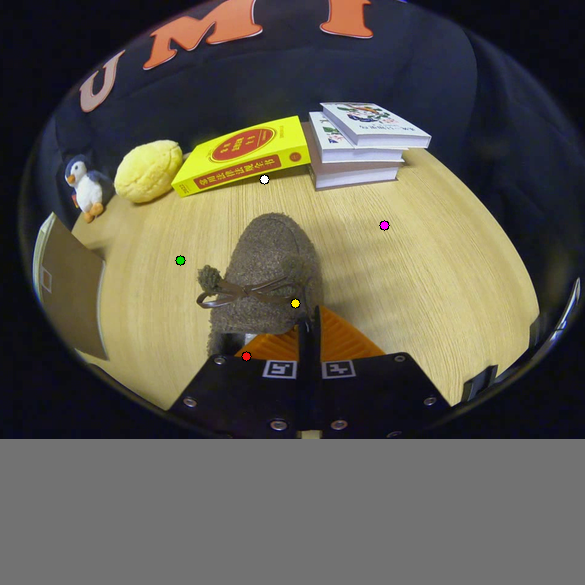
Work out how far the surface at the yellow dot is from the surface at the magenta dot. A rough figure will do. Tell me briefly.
Estimated: 19 centimeters.
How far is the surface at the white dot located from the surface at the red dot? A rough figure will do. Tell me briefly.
~33 centimeters
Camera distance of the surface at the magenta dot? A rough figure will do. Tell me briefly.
Maybe 26 centimeters.
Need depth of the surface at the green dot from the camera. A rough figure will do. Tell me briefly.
About 25 centimeters from the camera.
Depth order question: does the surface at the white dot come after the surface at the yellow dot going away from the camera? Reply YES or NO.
YES
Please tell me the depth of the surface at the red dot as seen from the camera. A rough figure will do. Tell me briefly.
Looks like 7 centimeters.
